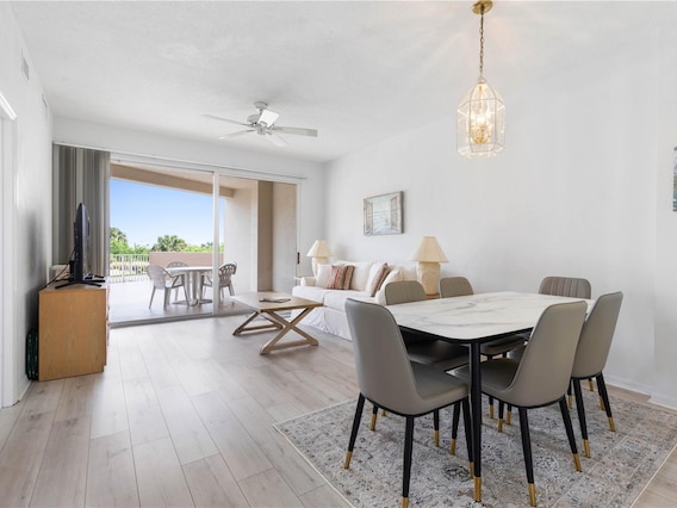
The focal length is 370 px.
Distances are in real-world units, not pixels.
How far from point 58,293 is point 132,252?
2803 mm

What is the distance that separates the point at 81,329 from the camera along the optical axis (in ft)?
10.7

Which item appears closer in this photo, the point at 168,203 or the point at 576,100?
the point at 576,100

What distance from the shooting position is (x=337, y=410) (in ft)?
8.21

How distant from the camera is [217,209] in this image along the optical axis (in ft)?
19.5

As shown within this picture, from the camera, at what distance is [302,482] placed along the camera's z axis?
1759 millimetres

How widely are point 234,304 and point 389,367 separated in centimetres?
510

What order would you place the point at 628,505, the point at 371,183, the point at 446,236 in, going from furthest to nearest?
the point at 371,183, the point at 446,236, the point at 628,505

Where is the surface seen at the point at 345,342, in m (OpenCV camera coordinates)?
(0.08, 1.05, 4.34)

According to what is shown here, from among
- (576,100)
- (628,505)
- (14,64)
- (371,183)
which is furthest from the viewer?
(371,183)

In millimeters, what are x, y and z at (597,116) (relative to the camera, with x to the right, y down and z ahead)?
(2239, -1187, 3075)

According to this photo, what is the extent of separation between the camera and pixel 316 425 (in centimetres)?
231

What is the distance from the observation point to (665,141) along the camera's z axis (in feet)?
8.49

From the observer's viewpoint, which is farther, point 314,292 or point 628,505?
point 314,292

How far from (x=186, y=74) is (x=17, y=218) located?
1823 millimetres

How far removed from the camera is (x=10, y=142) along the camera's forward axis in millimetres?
2609

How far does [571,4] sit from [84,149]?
5404mm

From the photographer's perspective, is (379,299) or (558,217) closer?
(558,217)

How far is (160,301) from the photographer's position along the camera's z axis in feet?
20.7

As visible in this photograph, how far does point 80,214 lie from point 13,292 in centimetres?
100

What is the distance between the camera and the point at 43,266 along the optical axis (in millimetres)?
3866

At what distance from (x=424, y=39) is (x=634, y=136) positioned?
1848 millimetres

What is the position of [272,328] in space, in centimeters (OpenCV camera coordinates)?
(-86, 98, 487)
